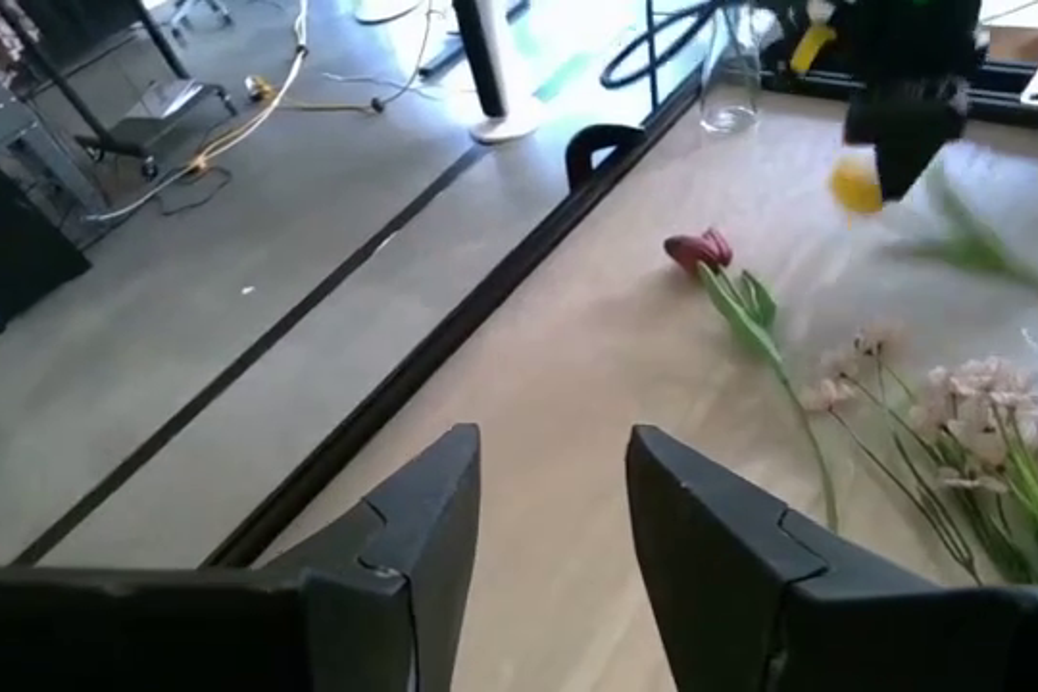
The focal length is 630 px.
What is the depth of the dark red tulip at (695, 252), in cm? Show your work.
Physical size ≈ 4.8 cm
Opposite edges: (672, 258), (728, 246)
Size in pixels = √((728 - 672)² + (258 - 246)²) = 57 px
Depth = focal length · physical size / size in pixels = 630 · 4.8 / 57 = 53.1 cm
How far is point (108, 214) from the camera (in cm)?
260.8
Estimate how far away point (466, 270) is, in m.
1.87
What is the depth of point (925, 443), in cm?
37.6
